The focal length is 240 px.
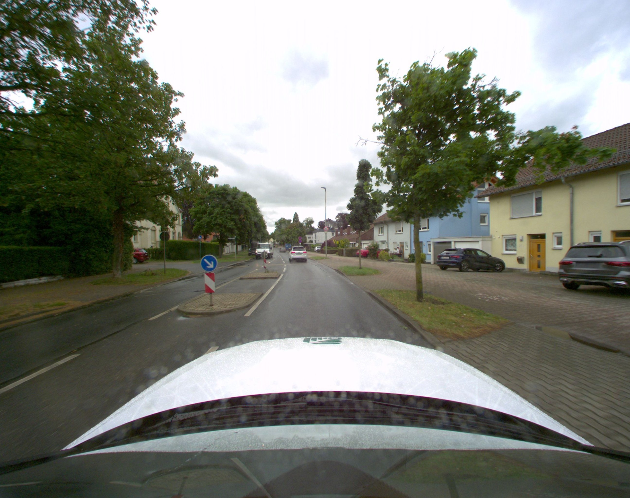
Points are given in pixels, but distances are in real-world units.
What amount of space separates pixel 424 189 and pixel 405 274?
25.9ft

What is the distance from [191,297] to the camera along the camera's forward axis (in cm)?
761

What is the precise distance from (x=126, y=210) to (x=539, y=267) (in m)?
23.9

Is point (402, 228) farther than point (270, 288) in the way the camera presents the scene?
Yes

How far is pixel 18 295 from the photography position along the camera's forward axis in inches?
322

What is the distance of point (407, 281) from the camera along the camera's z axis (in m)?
10.9

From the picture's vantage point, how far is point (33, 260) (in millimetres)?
10782

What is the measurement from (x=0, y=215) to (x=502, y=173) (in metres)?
12.7

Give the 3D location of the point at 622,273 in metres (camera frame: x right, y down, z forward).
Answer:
(8.79, 0.75, 6.84)

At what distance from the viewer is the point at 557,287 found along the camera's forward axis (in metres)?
8.52

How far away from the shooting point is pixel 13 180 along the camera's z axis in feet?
34.0

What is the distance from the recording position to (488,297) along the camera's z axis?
24.5 ft

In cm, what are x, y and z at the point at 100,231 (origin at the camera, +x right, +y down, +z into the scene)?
(-1306, -95, 1408)

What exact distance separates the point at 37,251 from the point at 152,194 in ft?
17.8

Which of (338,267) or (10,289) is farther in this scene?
(338,267)

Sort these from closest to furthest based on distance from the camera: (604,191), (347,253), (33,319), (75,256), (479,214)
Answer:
(33,319) < (604,191) < (75,256) < (479,214) < (347,253)

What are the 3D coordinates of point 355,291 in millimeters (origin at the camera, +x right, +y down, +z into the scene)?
(1265, 1518, 8202)

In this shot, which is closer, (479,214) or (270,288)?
(270,288)

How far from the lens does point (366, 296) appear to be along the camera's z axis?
24.7 feet

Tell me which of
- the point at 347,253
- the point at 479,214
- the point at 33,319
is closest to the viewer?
the point at 33,319

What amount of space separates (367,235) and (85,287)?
4124 cm

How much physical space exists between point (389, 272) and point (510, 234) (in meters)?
9.73

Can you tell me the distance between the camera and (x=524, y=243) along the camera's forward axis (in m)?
15.4
